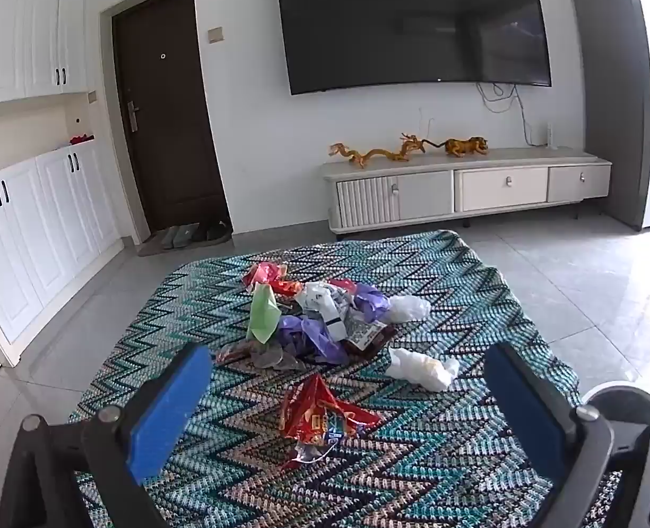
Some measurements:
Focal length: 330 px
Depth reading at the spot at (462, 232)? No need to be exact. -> ~1.7 m
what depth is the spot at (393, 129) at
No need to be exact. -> ~1.6 m
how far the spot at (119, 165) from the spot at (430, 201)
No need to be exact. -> ~2.3 m
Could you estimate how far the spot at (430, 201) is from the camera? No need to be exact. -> ~1.5 m
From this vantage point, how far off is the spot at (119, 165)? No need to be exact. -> ~2.1 m
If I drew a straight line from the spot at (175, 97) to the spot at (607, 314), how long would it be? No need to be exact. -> ~2.9 m
